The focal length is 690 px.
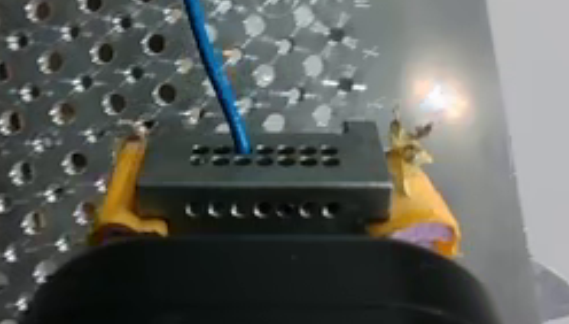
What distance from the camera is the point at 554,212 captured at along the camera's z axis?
30.6 centimetres

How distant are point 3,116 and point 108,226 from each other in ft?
0.57

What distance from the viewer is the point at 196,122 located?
272mm

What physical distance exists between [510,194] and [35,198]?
0.624 feet

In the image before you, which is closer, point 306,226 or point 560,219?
point 306,226

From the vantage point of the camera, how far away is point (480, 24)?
278 millimetres

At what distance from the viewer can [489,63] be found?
279 mm

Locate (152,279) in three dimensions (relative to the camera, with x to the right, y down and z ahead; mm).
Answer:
(-16, 14, 81)

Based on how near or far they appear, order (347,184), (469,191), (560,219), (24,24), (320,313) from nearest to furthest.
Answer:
(320,313) → (347,184) → (24,24) → (469,191) → (560,219)

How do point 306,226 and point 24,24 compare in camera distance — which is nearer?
point 306,226

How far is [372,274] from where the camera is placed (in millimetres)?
82

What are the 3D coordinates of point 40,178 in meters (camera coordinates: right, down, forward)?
(-0.096, 0.006, 0.267)

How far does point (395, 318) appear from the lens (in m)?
0.08

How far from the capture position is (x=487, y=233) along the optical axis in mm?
286

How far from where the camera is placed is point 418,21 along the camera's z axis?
0.28 m

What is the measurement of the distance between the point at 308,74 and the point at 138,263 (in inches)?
7.76
